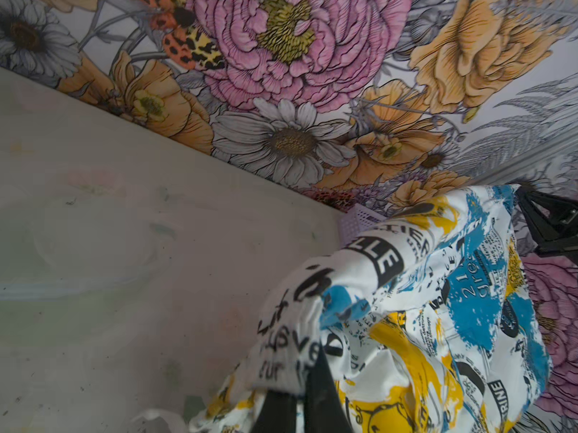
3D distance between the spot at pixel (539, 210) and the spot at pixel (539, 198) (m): 0.019
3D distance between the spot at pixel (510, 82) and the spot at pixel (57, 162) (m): 0.826
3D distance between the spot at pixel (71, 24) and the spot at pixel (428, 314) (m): 0.576
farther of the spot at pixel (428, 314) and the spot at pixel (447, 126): spot at pixel (447, 126)
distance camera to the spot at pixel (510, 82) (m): 0.467
